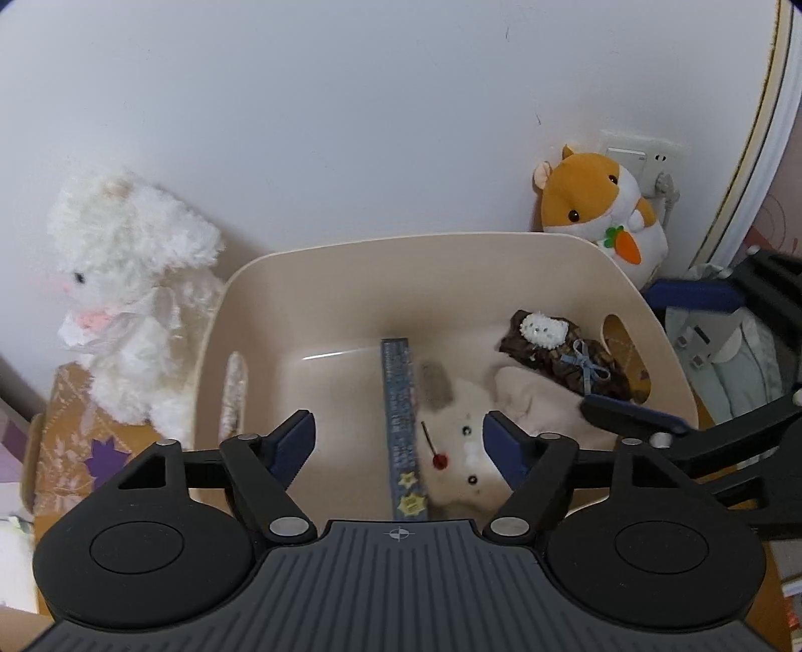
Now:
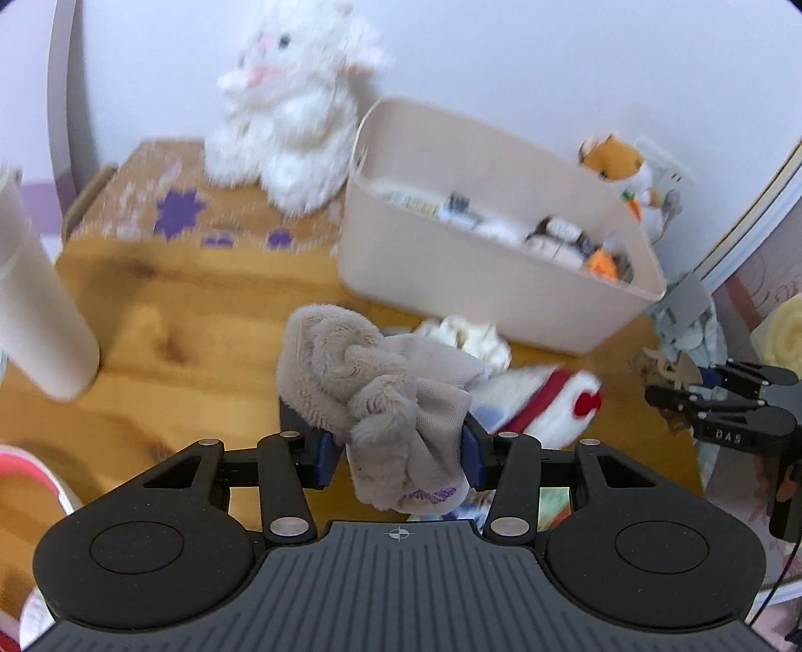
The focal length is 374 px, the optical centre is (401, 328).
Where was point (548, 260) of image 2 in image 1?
hidden
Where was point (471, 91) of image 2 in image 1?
[359, 180]
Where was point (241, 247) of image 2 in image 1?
hidden
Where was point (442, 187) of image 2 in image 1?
[368, 330]
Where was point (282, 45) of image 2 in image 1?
[80, 284]
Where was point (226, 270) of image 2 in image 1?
hidden
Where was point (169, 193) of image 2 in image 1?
[92, 445]
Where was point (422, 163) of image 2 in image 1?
[330, 318]
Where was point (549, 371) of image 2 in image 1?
hidden
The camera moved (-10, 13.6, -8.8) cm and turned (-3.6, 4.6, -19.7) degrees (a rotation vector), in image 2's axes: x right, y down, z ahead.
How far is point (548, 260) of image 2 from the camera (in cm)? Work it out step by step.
Match in image 1: hidden, so can't triangulate
Depth by eye ≈ 24.3 cm
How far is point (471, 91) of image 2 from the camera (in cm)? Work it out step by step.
Match in image 1: (359, 180)
Lens distortion: too large to triangulate
Depth by eye ≈ 39.6 cm
